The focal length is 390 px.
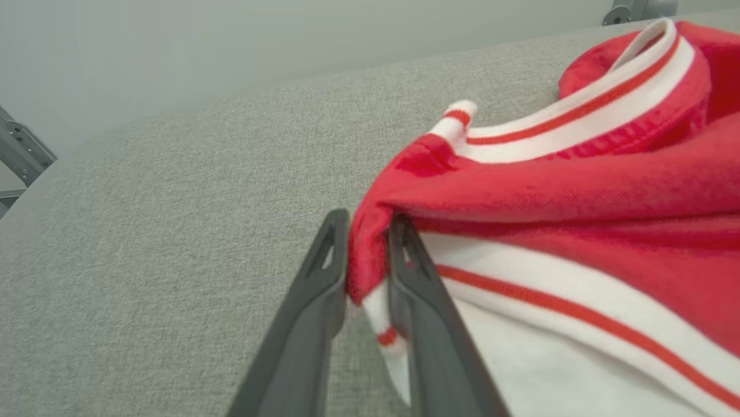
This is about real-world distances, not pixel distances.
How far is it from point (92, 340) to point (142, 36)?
506 millimetres

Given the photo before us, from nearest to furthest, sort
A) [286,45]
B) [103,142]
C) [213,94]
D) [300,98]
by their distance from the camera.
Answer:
[300,98]
[103,142]
[286,45]
[213,94]

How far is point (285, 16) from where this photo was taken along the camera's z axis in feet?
1.663

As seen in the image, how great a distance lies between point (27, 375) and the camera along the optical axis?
0.154 meters

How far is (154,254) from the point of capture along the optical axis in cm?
18.4

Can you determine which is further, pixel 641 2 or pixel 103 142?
pixel 641 2

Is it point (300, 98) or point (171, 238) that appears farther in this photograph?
point (300, 98)

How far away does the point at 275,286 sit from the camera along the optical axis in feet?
0.521

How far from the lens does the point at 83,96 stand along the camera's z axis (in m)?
0.574

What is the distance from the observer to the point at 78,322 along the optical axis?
16.7cm

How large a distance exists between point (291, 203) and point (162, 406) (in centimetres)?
9.9

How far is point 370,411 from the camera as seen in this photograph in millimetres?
123

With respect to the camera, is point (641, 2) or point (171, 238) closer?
point (171, 238)

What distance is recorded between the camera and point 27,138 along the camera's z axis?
61.0 centimetres

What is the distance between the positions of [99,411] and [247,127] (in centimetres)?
17.2

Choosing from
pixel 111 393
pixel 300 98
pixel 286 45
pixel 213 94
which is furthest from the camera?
pixel 213 94

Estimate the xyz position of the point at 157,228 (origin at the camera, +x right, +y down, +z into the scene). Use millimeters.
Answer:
(-112, 10, 195)

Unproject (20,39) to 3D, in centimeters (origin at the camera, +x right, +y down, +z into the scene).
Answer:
(-50.1, -24.2, 49.9)

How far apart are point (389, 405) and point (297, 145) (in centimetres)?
14.7

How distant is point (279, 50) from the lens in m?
0.542

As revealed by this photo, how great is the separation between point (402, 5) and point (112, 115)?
493 millimetres

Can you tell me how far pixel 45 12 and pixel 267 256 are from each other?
1.900ft

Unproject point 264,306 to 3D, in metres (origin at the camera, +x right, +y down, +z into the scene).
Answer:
(-0.043, 0.040, 0.153)
